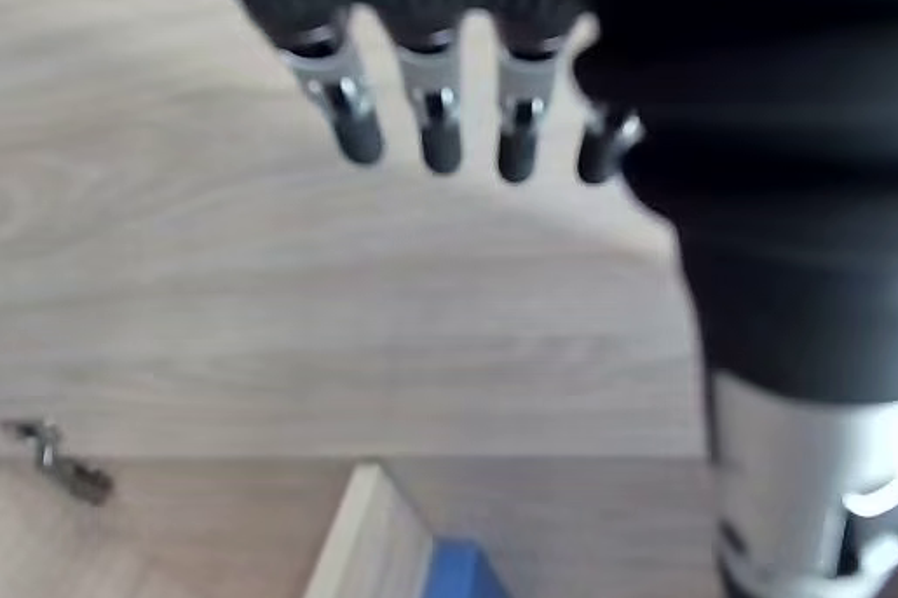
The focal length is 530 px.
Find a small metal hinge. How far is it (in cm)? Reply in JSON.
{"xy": [53, 455], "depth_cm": 41.5}
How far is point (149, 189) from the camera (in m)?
0.259
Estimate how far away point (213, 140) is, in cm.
23.7
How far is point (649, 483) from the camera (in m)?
0.299
